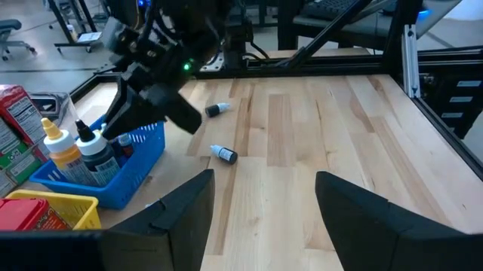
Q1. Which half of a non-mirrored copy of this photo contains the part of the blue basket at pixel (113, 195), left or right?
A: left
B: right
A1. A

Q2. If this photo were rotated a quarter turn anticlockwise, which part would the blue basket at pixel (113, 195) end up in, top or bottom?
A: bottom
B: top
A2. A

